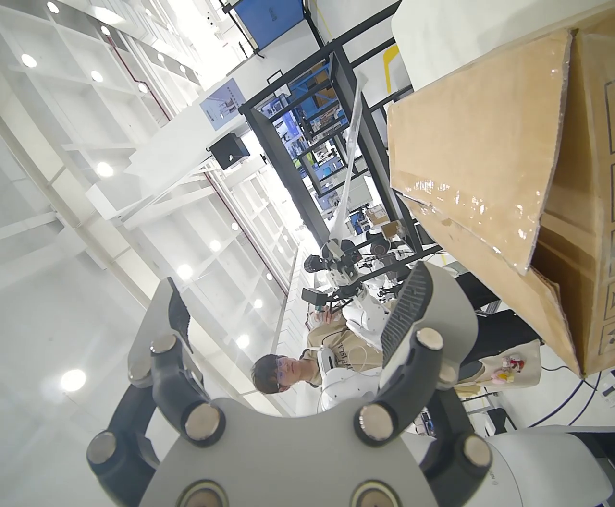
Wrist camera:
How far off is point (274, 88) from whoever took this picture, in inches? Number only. 28.6
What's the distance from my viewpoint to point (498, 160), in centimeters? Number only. 14.1
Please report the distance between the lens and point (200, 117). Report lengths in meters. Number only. 3.175
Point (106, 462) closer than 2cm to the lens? No.
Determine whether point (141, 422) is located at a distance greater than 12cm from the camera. No.
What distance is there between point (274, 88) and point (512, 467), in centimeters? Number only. 109.8
